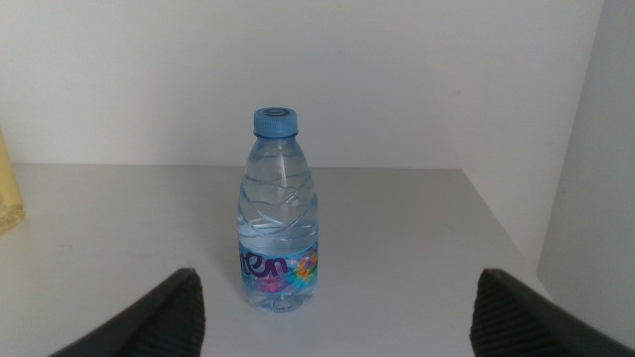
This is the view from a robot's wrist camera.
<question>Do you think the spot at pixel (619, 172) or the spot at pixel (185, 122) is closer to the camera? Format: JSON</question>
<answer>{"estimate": "spot at pixel (619, 172)"}</answer>
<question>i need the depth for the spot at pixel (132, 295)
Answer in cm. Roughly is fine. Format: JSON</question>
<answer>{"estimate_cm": 39}</answer>
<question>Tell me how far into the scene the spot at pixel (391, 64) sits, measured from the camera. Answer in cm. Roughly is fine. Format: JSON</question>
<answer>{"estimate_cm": 60}</answer>
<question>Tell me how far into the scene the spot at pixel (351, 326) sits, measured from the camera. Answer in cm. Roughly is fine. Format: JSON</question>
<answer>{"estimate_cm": 37}</answer>
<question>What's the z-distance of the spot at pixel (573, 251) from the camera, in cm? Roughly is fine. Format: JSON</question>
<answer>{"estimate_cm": 64}</answer>
